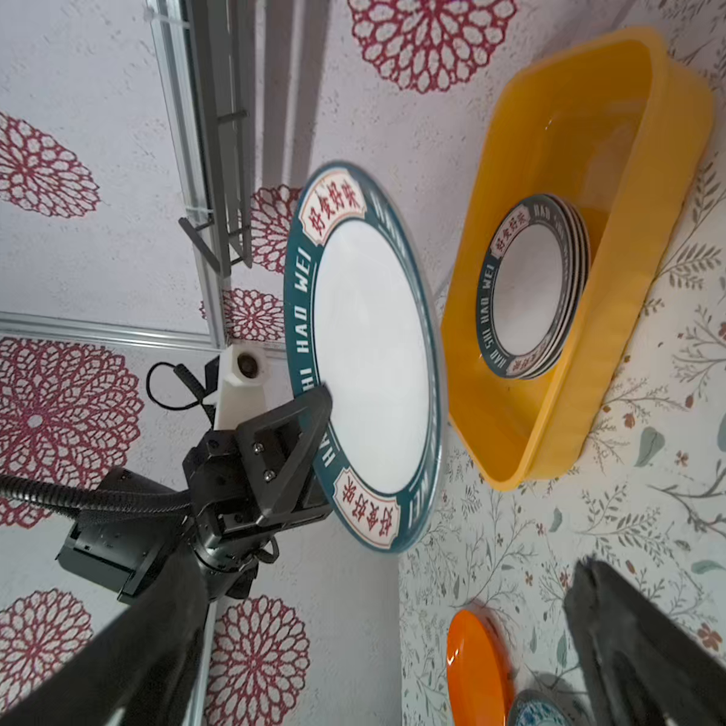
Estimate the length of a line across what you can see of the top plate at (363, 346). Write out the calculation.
Actual span: about 16.7 cm
Edge pixels: (329, 164), (399, 550)
Apparent span = sqrt((399 - 329)^2 + (550 - 164)^2) = 392 px
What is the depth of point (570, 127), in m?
0.419
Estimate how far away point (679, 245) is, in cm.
30.0
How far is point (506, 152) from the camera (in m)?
0.465
